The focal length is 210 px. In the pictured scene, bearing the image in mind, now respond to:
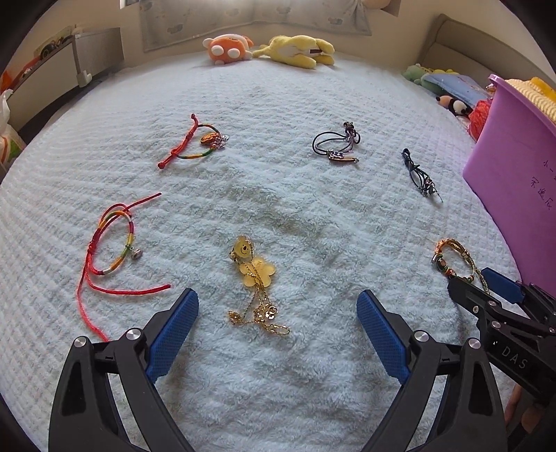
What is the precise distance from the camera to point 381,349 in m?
0.079

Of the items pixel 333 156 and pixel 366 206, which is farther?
pixel 333 156

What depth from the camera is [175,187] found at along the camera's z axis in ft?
0.535

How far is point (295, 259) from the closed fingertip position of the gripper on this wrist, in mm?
21

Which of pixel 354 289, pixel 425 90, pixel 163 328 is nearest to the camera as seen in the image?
pixel 163 328

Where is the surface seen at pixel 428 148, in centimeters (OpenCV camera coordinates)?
(24.0, -13.4, 26.1)

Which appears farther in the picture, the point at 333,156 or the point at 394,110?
the point at 394,110

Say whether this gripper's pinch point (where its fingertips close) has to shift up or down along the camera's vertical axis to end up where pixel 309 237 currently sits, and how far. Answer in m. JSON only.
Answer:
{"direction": "up", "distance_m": 0.032}

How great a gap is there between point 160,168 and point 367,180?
0.197m

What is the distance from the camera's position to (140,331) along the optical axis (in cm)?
6.7

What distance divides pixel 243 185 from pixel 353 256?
0.099 meters

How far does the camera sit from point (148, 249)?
5.12 inches

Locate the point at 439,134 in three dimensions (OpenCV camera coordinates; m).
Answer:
(0.348, -0.213, 0.325)

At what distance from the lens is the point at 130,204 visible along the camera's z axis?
5.94 inches

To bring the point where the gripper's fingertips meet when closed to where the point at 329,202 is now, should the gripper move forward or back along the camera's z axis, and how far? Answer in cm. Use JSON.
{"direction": "forward", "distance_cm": 3.3}

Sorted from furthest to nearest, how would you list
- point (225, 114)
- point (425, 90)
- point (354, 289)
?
1. point (425, 90)
2. point (225, 114)
3. point (354, 289)

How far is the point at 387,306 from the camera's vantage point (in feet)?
0.386

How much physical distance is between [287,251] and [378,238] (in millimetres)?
71

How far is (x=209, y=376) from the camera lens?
0.090 metres

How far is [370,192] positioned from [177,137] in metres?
0.211

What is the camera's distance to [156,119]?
0.235 metres

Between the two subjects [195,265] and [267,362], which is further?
[195,265]

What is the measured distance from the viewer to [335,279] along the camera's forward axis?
12.7 centimetres

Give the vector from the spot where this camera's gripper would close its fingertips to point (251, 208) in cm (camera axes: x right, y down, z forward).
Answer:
(-1.9, -5.3, 2.3)

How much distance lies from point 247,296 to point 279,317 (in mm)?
22

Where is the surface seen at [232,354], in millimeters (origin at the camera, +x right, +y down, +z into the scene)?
(-25, 65, 99)

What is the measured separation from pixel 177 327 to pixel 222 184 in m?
0.117
